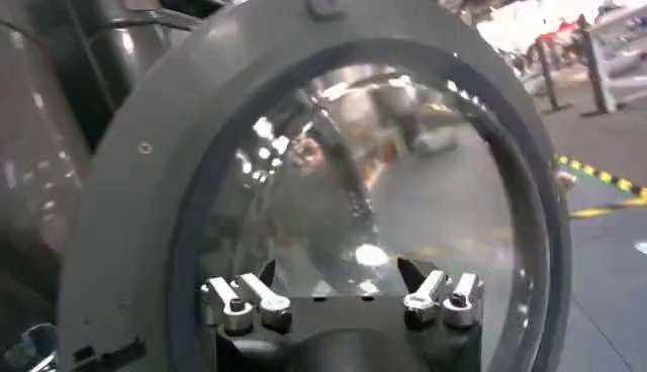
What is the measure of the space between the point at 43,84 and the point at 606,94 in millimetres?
4681

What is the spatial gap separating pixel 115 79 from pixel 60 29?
6.3 cm

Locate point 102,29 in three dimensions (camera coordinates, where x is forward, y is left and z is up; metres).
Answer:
(0.339, 0.227, 0.164)

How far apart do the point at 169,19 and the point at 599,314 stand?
1.186 m

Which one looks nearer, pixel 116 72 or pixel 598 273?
pixel 116 72

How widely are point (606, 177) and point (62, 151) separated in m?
2.328

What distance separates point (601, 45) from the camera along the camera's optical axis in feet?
11.510

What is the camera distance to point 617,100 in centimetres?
351.4

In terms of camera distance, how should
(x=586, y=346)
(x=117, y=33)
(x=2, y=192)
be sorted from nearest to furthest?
1. (x=2, y=192)
2. (x=117, y=33)
3. (x=586, y=346)

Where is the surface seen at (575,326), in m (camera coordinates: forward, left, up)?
(0.885, -0.672, -0.363)

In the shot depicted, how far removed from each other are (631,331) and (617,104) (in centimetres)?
380.5

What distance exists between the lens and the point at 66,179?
0.246m

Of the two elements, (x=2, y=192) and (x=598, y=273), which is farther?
(x=598, y=273)

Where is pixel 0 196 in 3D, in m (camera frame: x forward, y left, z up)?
(0.215, 0.210, -0.004)

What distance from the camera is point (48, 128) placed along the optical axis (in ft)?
0.812

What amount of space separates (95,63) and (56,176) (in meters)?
0.159

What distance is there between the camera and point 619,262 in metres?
1.078

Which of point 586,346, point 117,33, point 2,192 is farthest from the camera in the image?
point 586,346

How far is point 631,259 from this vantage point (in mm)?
1074

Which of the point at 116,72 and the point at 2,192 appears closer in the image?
the point at 2,192

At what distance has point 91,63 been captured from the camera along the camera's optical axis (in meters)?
0.338

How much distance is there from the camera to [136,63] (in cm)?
35.4

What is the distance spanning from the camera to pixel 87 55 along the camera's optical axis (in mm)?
337
